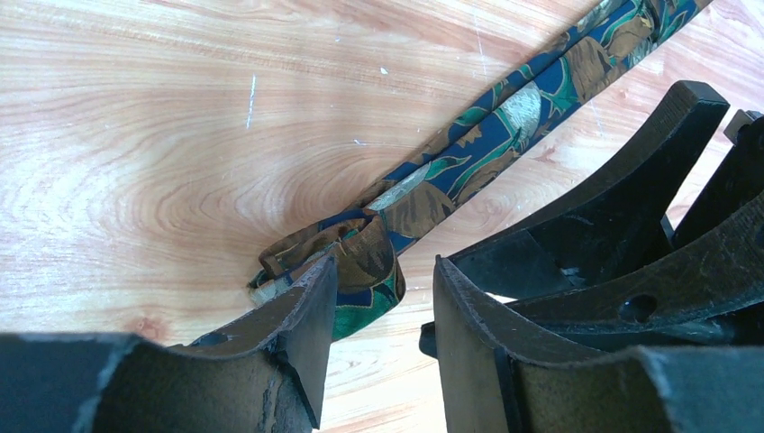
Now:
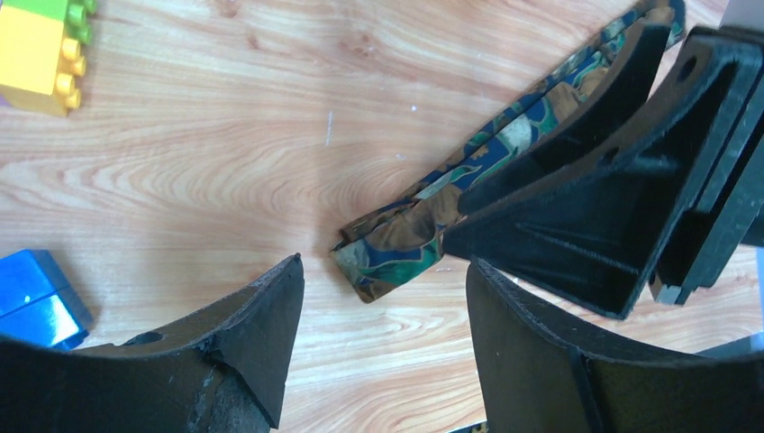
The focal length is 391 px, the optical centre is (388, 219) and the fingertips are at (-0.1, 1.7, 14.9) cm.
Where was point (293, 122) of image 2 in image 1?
[191, 92]
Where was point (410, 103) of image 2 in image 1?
[378, 63]
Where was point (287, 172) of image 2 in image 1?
[183, 171]
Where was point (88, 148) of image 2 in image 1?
out of view
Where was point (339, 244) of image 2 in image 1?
[258, 278]
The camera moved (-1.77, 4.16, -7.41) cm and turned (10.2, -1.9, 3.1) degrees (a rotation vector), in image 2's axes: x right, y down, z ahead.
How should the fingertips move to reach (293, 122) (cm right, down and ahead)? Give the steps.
Match in image 1: (191, 92)
Lens distortion: small
With the camera's turn undone = (191, 92) rotated by (-10.2, 1.9, -3.1) degrees = (210, 177)
Parallax in x = 210 − 293 = -83 px
Pixels from centre = 210 − 388 = -178 px
Depth = (focal length × move right − pixels from centre × move ahead) / parallax = (391 × (-1.77) − (-178) × (-7.41)) / (-83) = (-692.07 − 1318.98) / (-83) = -2011.05 / (-83) = 24.2 cm
Right of the camera ≈ -6.0 cm
Down from the camera ≈ -6.1 cm
From the fingertips = (right, down, depth) − fingertips = (-6.0, -6.1, 24.2) − (-0.1, 1.7, 14.9) = (-5.9, -7.8, 9.3) cm
If I closed now, would that point be between the fingertips? no
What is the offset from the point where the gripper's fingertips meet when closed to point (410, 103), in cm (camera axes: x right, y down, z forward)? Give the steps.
Match in image 1: (378, 63)
Lens distortion: small
With the camera's turn undone = (378, 63) rotated by (-10.2, 1.9, -3.1) degrees = (385, 140)
Parallax in y = 140 − 103 = 37 px
Pixels from centre = 140 − 219 = -79 px
Depth = (focal length × move down − pixels from centre × move ahead) / parallax = (391 × 4.16 − (-79) × (-7.41)) / 37 = (1626.56 − 585.39) / 37 = 1041.17 / 37 = 28.1 cm
Right of the camera = (x − centre x) × depth / focal length = (410 − 388) × 28.1 / 391 = 1.6 cm
Down from the camera = (y − centre y) × depth / focal length = (103 − 219) × 28.1 / 391 = -8.3 cm
From the fingertips = (right, down, depth) − fingertips = (1.6, -8.3, 28.1) − (-0.1, 1.7, 14.9) = (1.7, -10.0, 13.2) cm
If I closed now, would that point be between the fingertips? no
